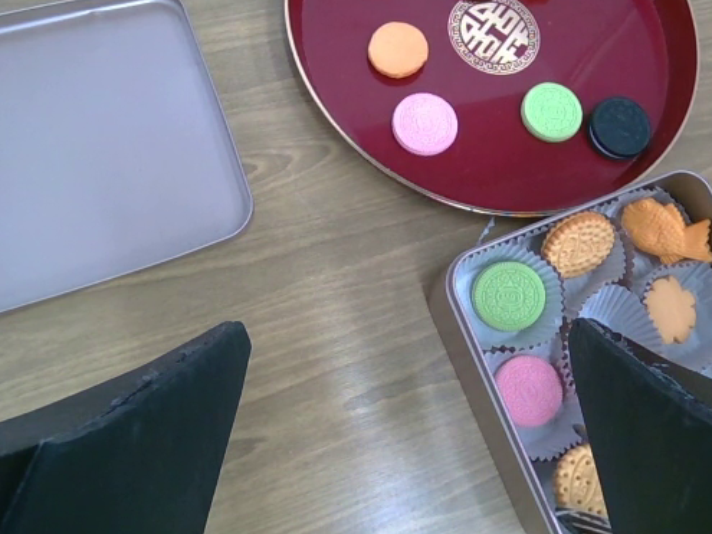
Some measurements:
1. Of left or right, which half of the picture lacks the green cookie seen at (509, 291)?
left
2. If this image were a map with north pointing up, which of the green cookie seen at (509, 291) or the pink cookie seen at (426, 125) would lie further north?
the pink cookie
